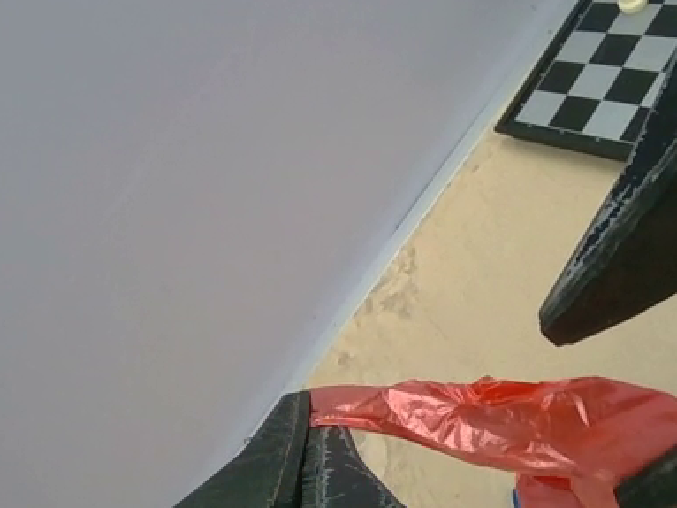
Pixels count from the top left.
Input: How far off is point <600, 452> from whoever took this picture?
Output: 121 millimetres
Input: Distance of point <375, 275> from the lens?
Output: 679 millimetres
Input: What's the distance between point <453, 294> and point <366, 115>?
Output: 183 millimetres
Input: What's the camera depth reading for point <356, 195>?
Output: 672 millimetres
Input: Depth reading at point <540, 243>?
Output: 587 millimetres
